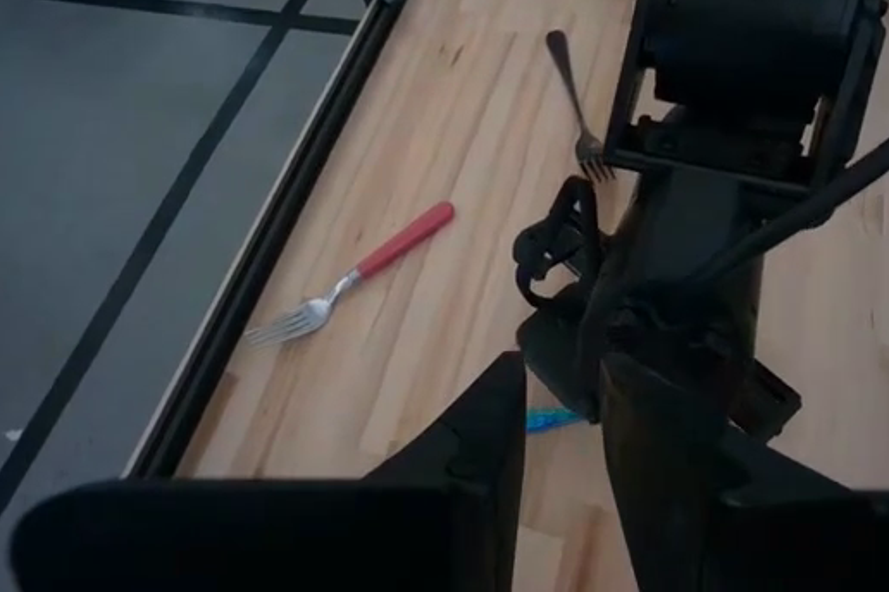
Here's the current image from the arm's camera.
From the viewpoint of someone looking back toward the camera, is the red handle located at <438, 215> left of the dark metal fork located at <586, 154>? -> no
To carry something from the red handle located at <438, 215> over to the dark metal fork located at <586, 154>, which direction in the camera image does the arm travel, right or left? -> right
